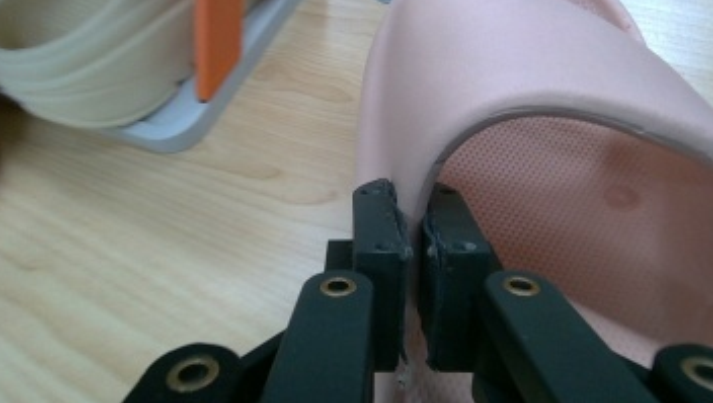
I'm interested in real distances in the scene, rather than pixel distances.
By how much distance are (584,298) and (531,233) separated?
2.6 cm

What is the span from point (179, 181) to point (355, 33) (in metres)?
0.137

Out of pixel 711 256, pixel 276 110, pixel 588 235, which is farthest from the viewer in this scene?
pixel 276 110

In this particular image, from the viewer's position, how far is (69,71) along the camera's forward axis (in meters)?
0.205

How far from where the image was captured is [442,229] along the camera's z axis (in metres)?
0.081

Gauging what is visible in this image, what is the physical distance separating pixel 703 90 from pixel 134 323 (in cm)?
29.9

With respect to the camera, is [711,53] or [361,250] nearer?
[361,250]

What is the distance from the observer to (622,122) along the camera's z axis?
78 mm

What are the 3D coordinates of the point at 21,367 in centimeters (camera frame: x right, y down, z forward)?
(-14.6, 7.2, 19.6)

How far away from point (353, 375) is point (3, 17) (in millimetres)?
267

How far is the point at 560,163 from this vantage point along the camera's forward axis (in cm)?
15.8

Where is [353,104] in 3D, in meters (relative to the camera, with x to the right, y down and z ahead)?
(-0.002, -0.054, 0.244)

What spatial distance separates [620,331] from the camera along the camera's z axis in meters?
0.127

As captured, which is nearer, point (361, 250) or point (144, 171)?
point (361, 250)

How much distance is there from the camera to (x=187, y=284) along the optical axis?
20.4cm

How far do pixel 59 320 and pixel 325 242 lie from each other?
0.126m

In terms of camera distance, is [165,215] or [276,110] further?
[276,110]

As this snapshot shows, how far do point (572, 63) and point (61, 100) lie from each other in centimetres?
22.5

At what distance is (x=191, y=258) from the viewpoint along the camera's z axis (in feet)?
0.691

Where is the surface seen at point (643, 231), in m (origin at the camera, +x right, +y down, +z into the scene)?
(0.087, 0.009, 0.130)

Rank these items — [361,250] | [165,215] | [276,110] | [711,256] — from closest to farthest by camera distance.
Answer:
[361,250]
[711,256]
[165,215]
[276,110]

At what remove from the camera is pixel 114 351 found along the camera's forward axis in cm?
19.3

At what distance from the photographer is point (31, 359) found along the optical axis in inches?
7.75
